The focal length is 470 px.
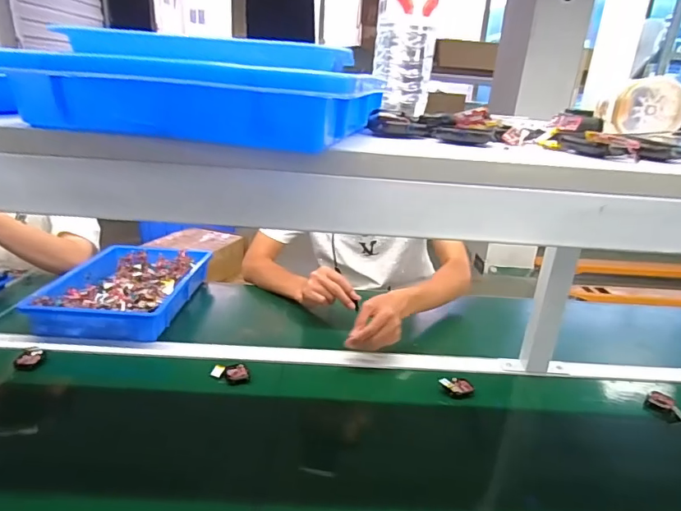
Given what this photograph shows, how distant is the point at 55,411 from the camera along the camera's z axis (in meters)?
1.125

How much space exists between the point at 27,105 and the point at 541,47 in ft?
8.215

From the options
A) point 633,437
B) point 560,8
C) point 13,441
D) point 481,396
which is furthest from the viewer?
point 560,8

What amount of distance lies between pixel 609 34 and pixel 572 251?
1.006 ft

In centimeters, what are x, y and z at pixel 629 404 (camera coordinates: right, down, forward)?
(48.1, 24.9, 76.1)

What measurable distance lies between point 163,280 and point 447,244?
1.997 feet

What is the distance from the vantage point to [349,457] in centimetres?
108.1

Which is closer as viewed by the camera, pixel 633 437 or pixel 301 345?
pixel 633 437

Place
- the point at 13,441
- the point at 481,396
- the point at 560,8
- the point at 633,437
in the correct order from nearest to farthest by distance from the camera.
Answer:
the point at 633,437
the point at 481,396
the point at 13,441
the point at 560,8

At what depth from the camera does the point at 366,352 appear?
2.705 ft

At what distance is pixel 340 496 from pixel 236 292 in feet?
1.754

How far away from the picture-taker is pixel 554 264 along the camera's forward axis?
29.47 inches

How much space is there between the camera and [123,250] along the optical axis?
43.36 inches

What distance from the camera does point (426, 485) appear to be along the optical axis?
3.146 feet

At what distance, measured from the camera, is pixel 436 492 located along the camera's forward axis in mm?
941

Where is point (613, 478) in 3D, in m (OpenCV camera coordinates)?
(0.469, 0.384, 0.779)

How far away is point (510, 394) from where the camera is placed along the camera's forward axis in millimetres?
869

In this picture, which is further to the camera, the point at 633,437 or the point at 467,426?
the point at 467,426

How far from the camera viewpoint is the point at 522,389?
0.861m

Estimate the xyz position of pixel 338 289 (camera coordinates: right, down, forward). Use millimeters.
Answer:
(-2, 67, 893)

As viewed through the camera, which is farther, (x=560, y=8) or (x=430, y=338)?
(x=560, y=8)

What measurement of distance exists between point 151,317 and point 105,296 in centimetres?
16.5

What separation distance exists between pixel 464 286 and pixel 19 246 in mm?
922
